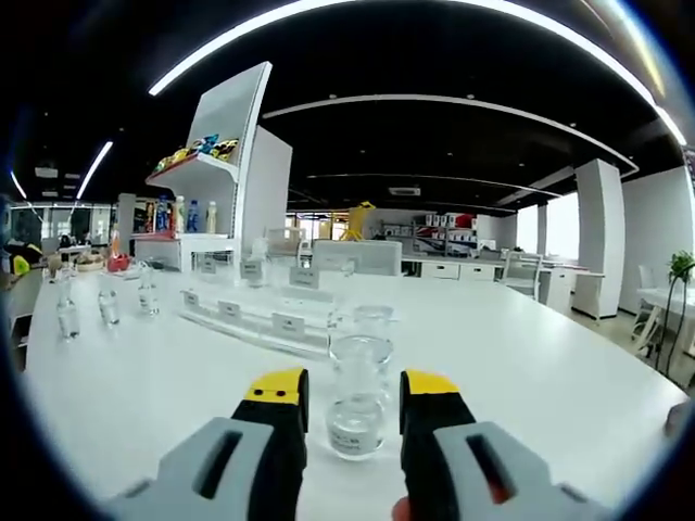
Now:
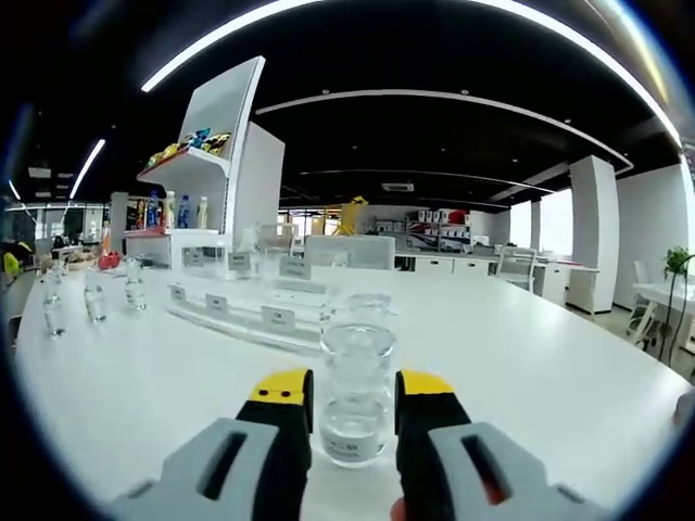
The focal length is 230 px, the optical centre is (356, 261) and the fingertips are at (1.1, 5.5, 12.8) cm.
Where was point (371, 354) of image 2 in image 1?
[372, 361]
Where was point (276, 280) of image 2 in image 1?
[285, 288]
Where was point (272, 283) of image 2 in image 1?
[281, 290]
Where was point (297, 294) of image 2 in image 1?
[305, 301]
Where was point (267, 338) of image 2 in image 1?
[278, 343]
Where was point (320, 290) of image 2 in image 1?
[328, 298]
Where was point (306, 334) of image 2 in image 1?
[315, 340]
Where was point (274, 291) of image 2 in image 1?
[283, 298]
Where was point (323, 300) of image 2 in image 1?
[330, 308]
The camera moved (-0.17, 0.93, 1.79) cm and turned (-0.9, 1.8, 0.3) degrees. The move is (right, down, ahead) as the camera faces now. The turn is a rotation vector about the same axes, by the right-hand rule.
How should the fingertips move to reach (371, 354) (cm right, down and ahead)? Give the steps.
Match in image 1: (372, 361)
Lens distortion: small
Without the rotation = (372, 361) rotated by (0.9, -1.8, -0.3) degrees = (365, 357)
Disparity in x = 365 − 371 = -6 px, too small to triangulate
Depth ≈ 10.8 cm
Right of the camera ≈ 0.7 cm
Down from the camera ≈ 4.7 cm
From the fingertips = (right, down, depth) − fingertips = (0.7, 4.7, 10.8) − (1.1, 5.5, 12.8) = (-0.4, -0.8, -2.0) cm
Between the fingers? yes
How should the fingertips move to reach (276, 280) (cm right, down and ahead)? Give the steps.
Match in image 1: (285, 288)
Lens distortion: small
Without the rotation = (285, 288) rotated by (0.9, -1.8, -0.3) degrees = (277, 285)
Disparity in y = 285 − 280 = 5 px, too small to triangulate
Depth ≈ 32.0 cm
Right of the camera ≈ -11.7 cm
Down from the camera ≈ 2.8 cm
From the fingertips = (right, down, depth) − fingertips = (-11.7, 2.8, 32.0) − (1.1, 5.5, 12.8) = (-12.8, -2.7, 19.2) cm
Between the fingers? no
